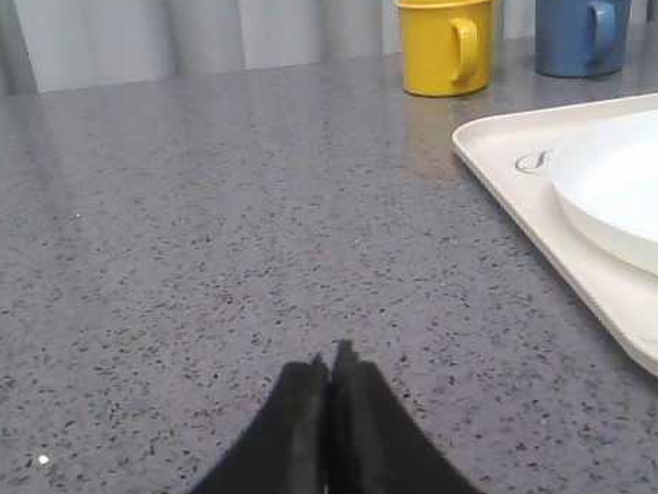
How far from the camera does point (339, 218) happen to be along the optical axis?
36.5 cm

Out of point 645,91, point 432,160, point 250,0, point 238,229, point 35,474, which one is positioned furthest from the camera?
point 250,0

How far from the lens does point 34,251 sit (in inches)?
14.33

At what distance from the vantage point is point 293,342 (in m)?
0.267

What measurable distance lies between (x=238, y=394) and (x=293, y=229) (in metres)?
0.130

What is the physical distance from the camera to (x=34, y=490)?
0.212m

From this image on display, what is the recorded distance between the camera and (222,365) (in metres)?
0.258

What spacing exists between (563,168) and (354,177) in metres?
0.119

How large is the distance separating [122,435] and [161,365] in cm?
3.7

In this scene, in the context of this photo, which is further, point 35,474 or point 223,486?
point 35,474

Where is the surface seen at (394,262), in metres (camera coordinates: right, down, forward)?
(0.029, 0.007, 0.316)

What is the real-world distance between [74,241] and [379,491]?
32.4 cm

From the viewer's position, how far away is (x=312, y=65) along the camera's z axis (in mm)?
694

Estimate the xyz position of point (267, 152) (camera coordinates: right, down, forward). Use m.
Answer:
(-0.041, -0.062, 0.471)

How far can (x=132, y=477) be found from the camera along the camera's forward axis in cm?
21.2

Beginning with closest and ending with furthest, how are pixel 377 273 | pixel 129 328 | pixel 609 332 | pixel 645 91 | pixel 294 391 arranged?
pixel 294 391
pixel 609 332
pixel 129 328
pixel 377 273
pixel 645 91

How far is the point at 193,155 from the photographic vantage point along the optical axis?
1.571 ft

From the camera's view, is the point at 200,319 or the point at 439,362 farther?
the point at 200,319

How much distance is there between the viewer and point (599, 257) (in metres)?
0.299

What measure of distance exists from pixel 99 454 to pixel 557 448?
0.456ft

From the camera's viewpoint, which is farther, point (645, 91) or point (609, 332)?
point (645, 91)

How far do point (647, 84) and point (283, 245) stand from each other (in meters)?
0.339

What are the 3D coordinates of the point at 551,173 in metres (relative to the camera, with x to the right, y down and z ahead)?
(0.104, -0.035, 0.334)
